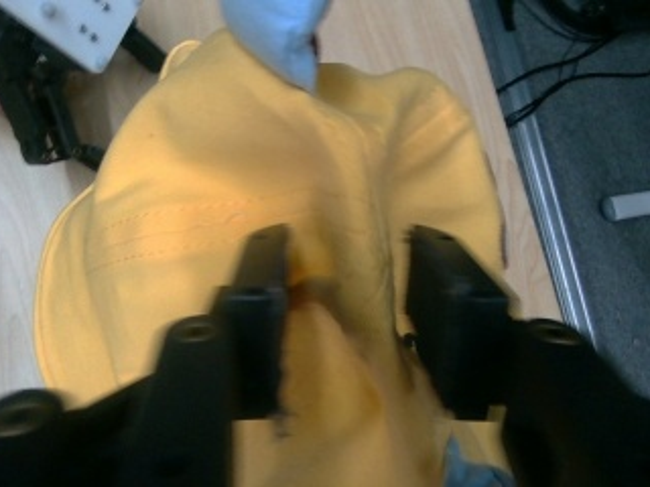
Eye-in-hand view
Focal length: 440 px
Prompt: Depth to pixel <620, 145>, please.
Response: Around 139.3 cm

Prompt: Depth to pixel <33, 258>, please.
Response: Around 31.8 cm

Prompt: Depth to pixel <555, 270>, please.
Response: Around 124.0 cm

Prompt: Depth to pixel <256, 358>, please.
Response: Around 7.8 cm

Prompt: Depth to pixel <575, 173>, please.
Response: Around 132.1 cm

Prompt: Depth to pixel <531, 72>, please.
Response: Around 132.6 cm

